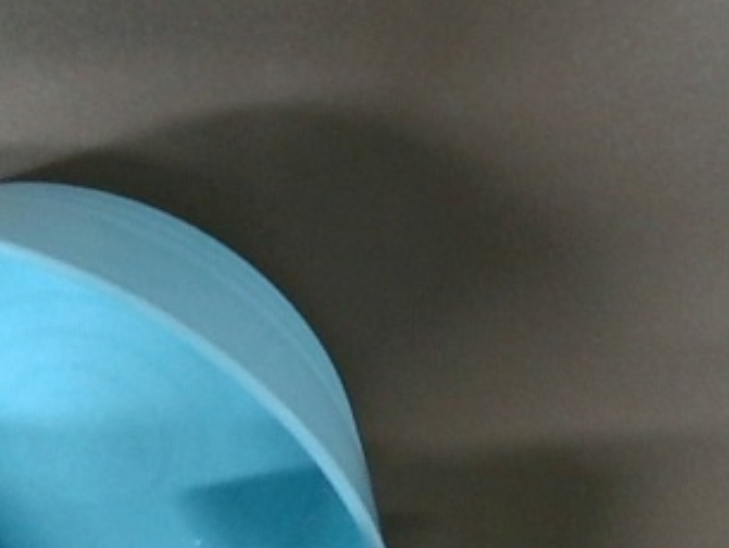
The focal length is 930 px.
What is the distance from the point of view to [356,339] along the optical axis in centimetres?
15.1

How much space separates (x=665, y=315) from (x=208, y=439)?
80mm

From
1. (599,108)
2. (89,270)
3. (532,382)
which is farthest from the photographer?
(532,382)

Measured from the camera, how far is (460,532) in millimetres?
166

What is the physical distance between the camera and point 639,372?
0.15 metres

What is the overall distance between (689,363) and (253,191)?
0.242ft

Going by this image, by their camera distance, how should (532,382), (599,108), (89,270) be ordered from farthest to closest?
(532,382), (599,108), (89,270)

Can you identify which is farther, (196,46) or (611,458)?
(611,458)

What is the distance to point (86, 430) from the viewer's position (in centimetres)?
16.4

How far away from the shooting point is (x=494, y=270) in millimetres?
143

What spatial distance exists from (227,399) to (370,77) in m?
0.06

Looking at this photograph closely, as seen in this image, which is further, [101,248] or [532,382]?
[532,382]

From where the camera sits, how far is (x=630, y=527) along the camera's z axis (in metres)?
0.16

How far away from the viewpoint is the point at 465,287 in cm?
14.5

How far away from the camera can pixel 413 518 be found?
0.17 metres

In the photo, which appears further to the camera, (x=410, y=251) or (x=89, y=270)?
(x=410, y=251)

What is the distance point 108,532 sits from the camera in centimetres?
17.3

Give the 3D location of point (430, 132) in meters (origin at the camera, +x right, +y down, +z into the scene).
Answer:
(0.010, -0.021, 0.135)

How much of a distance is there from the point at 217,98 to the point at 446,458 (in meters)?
0.07

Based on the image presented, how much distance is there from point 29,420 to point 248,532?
4.4cm

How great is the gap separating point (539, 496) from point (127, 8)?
10.4cm

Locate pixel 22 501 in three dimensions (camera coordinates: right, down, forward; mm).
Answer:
(-64, 43, 172)

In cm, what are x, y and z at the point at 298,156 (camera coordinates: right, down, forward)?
(-1.0, -1.8, 13.8)
